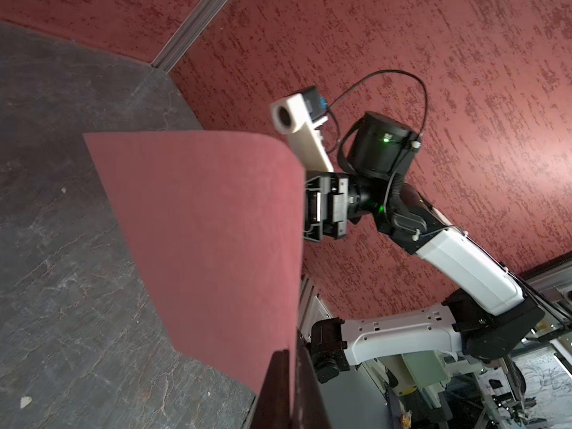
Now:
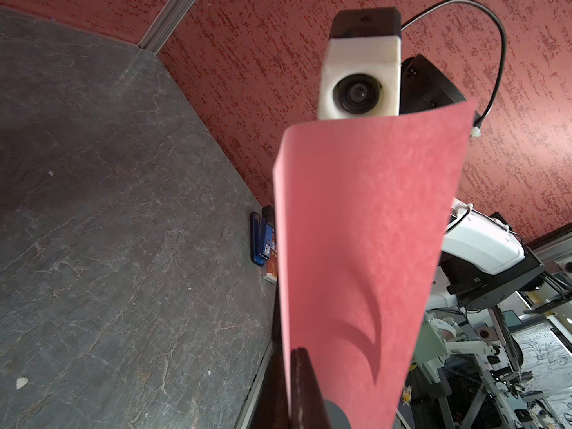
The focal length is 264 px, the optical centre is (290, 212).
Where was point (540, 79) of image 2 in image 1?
[540, 110]
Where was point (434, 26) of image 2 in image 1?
[437, 57]
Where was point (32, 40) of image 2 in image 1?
[52, 61]
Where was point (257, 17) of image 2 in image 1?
[266, 42]
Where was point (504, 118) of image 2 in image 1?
[505, 146]
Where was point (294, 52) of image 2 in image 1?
[302, 76]
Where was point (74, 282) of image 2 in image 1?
[81, 299]
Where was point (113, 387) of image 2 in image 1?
[114, 408]
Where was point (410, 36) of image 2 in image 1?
[414, 65]
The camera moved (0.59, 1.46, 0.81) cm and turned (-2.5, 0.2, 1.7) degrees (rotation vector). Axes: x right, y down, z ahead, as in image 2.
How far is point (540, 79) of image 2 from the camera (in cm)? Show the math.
In image 1: (540, 110)
Lens distortion: small, but non-square pixels can throw off triangulation
Depth by eye ≈ 57.4 cm
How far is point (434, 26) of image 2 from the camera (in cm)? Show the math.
In image 1: (437, 57)
Lens distortion: small, but non-square pixels can throw off triangulation
Depth by eye ≈ 59.0 cm
